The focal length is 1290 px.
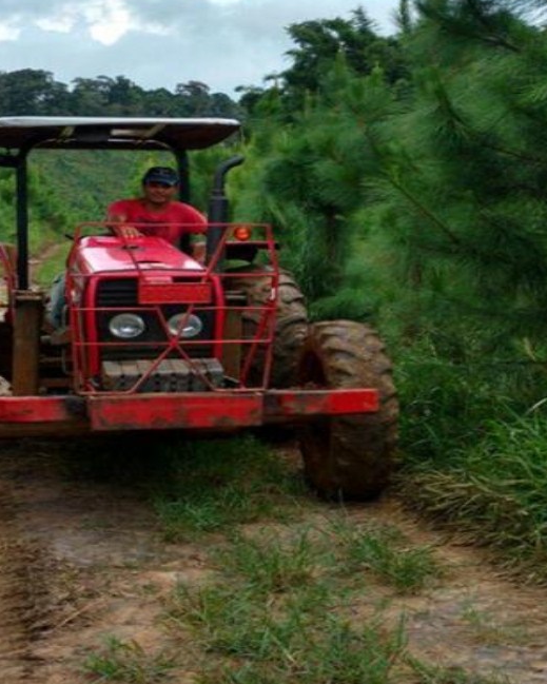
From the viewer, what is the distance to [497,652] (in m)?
3.95

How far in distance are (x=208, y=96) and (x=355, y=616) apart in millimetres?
43504

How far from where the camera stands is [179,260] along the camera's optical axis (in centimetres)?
593

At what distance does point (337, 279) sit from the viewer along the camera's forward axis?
10.0 meters

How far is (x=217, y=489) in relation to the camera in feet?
19.5

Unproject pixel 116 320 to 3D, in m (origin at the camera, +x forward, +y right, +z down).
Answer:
(5.60, -0.68, -0.09)

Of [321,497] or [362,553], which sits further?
[321,497]

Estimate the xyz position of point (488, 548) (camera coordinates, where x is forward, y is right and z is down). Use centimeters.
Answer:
(511, 85, 81)

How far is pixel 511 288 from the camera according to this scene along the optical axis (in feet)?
20.5

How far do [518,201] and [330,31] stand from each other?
11.9 m

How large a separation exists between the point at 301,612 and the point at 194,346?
1.77 m

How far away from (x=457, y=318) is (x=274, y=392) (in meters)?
1.38

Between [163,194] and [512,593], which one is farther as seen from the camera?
[163,194]

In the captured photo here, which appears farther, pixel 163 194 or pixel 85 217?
pixel 85 217

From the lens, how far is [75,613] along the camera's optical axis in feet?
14.1

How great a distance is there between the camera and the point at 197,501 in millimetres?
5710

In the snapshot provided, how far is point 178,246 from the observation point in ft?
21.4

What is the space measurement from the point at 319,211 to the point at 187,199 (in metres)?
3.29

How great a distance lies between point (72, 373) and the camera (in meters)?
6.09

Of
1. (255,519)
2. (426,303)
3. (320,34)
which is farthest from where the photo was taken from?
(320,34)

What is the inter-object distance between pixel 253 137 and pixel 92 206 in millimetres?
31715

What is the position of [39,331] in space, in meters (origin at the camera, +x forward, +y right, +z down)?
(6.23, -1.12, -0.05)

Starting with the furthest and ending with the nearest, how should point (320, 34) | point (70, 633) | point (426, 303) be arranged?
point (320, 34), point (426, 303), point (70, 633)
